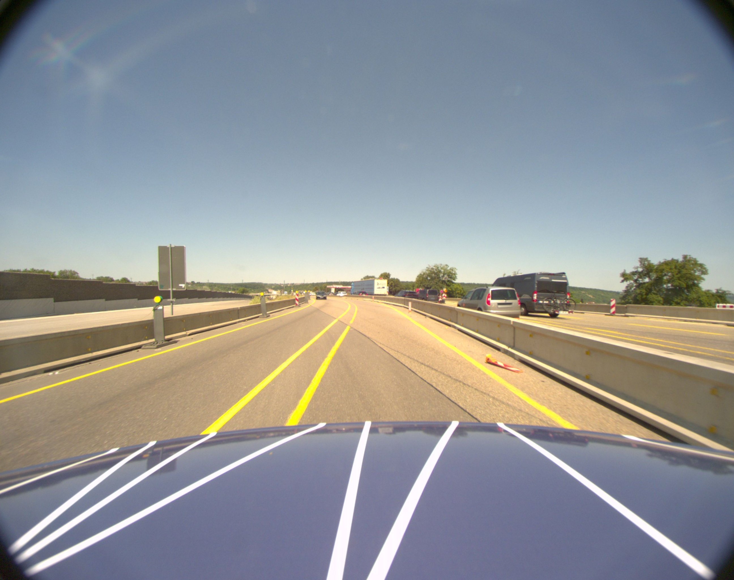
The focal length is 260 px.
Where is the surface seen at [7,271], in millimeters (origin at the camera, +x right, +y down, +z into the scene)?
(-38955, -2264, 27811)

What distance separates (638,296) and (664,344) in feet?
192

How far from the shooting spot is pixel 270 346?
7.74 meters

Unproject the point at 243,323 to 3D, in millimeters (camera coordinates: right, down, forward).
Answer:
(-6334, 1535, 13045)

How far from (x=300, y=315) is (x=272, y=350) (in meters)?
9.13

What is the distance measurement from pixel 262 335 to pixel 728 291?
230ft

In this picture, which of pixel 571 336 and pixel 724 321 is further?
pixel 724 321

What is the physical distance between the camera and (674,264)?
150 ft

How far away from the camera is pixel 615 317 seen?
1757 cm

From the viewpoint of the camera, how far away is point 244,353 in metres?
6.93

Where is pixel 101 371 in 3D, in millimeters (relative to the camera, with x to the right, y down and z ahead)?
(-5921, 1750, 5709)

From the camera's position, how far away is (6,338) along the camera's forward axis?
1369 cm

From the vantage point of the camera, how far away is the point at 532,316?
14.0 meters

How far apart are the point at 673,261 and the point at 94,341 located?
236 ft

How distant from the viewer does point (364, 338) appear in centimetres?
854

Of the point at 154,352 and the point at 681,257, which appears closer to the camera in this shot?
the point at 154,352

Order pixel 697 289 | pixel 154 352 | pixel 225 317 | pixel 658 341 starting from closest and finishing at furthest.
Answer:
pixel 154 352, pixel 658 341, pixel 225 317, pixel 697 289

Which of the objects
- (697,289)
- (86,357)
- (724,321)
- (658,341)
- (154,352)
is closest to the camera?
(86,357)

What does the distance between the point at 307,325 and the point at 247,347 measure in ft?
14.4

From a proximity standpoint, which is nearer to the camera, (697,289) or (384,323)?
(384,323)

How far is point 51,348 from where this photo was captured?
541cm

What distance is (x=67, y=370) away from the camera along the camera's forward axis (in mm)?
5586

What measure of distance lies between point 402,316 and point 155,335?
11.3m
